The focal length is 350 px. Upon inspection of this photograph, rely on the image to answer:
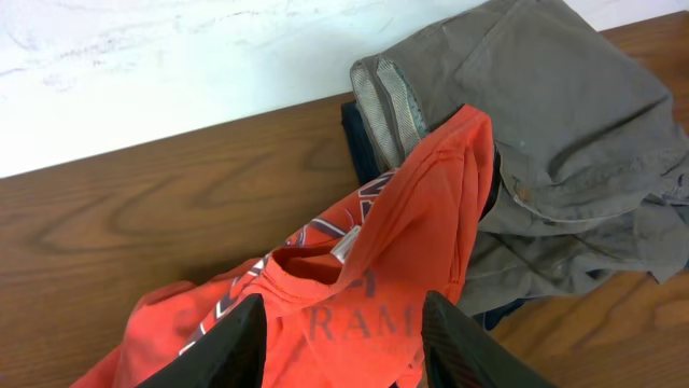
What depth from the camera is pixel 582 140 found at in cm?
30.8

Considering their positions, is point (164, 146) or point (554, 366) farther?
point (164, 146)

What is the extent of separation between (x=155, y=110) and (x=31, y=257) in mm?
220

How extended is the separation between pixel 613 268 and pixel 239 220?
1.131 feet

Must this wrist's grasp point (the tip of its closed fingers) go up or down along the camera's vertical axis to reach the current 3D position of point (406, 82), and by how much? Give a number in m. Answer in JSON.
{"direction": "up", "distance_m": 0.133}

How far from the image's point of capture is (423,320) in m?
0.093

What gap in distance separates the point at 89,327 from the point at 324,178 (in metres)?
0.293

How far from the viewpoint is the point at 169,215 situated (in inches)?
16.10

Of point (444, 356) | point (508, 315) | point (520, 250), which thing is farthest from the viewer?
point (508, 315)

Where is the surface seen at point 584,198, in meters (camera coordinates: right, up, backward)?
(0.198, -0.005, -0.282)

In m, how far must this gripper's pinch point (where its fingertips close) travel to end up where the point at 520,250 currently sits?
0.217

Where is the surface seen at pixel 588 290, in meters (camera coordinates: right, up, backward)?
(0.170, -0.068, -0.238)

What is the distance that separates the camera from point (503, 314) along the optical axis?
295mm

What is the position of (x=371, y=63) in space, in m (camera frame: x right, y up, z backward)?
(0.029, 0.120, -0.325)

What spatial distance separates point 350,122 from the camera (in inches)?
16.14

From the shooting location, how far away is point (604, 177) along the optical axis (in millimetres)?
282

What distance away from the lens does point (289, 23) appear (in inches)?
14.09

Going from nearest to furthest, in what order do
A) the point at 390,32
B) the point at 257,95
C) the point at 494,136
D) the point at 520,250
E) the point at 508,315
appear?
the point at 520,250
the point at 508,315
the point at 494,136
the point at 390,32
the point at 257,95

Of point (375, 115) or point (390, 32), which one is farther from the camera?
point (390, 32)

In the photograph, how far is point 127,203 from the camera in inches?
16.59

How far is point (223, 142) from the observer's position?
1.468 feet

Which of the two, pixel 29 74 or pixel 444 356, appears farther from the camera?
pixel 29 74

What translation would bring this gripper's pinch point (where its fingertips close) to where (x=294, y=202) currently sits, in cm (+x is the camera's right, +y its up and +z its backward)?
(-5.4, 2.4, -30.8)

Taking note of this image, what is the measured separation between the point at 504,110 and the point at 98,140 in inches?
18.57

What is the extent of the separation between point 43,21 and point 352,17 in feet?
0.922

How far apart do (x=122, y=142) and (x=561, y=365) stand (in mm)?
547

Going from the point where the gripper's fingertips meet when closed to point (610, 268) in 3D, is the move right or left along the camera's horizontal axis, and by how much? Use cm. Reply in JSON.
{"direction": "right", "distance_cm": 19.0}
